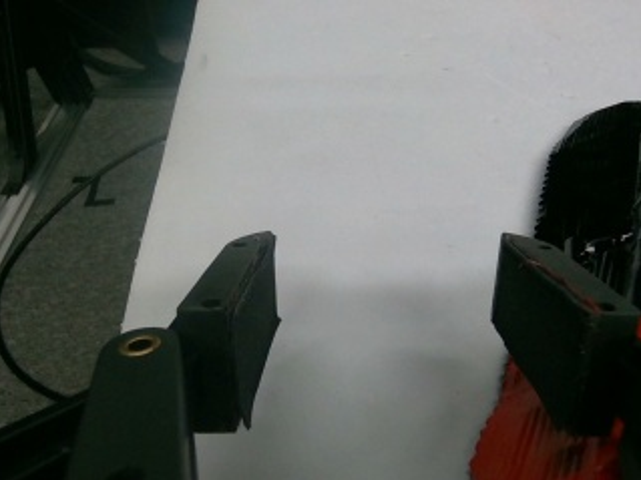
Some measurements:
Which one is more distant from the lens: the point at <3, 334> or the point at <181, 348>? the point at <3, 334>
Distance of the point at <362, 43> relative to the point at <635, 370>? approx. 19.1 cm
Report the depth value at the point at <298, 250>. approx. 13.8 cm
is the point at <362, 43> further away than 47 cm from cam no
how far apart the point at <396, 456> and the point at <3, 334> approx. 93.5 cm
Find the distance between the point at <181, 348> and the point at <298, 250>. approx. 7.2 cm
